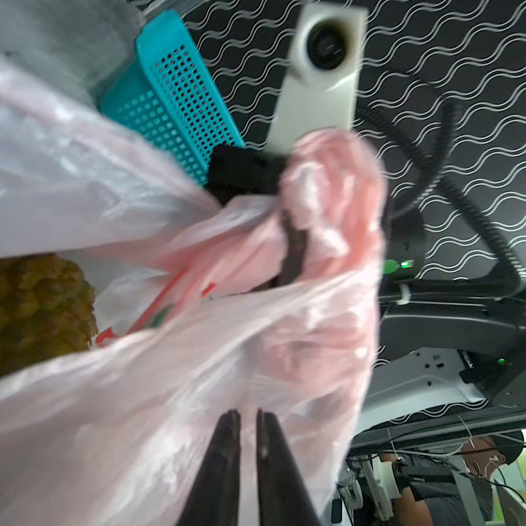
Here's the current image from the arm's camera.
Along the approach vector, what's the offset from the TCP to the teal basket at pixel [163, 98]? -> 15.0in or so.
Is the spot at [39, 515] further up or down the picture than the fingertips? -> In the picture, the spot at [39, 515] appears further down.
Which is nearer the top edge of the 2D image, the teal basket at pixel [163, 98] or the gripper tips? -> The teal basket at pixel [163, 98] is nearer the top of the 2D image than the gripper tips.
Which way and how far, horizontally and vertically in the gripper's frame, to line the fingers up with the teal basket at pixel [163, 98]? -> The in-plane displacement from the gripper axis to the teal basket at pixel [163, 98] amounts to 4.2in to the left and 2.0in up.
